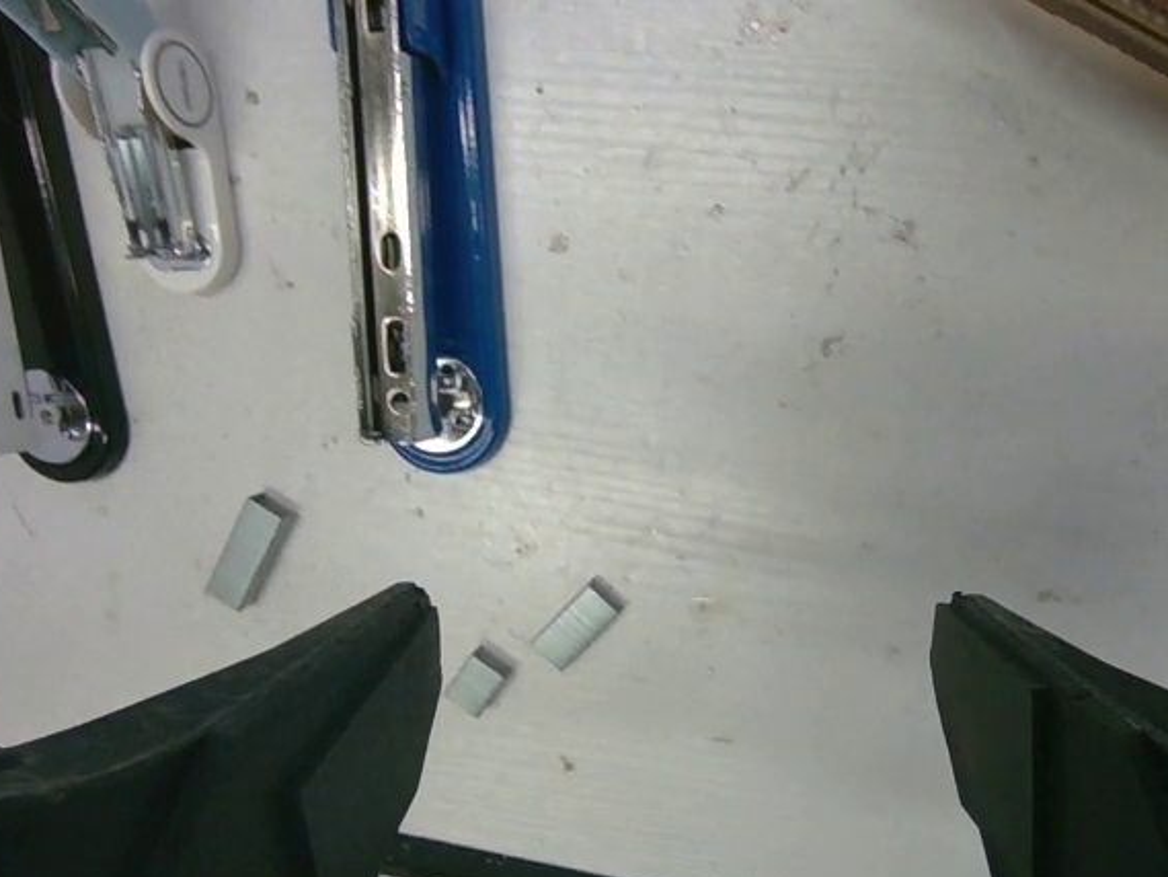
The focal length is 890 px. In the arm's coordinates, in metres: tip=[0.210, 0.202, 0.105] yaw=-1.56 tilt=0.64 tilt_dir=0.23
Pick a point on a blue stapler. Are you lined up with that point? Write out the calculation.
Blue stapler: pixel (409, 42)
Spot straight below the gripper: (746, 465)
Offset right in the picture ≈ -0.079 m
Offset up in the picture ≈ 0.105 m
Picture right, in the arm's axes = (cos(yaw), sin(yaw)) = (cos(-1.56), sin(-1.56)) = (0.011, -1.000)
Picture up, in the arm's axes = (-sin(yaw), cos(yaw)) = (1.000, 0.011)
Move = offset right × picture right + offset up × picture up = -0.079 × (0.011, -1.000) + 0.105 × (1.000, 0.011) = (0.104, 0.080) m
Goal = tip + move = (0.210, 0.202) + (0.104, 0.080) = (0.314, 0.282) m
Distance to move = √(0.104² + 0.080²) = 0.131 m
Lined up (within 0.02 m)? 0.131 ≥ 0.02, so no
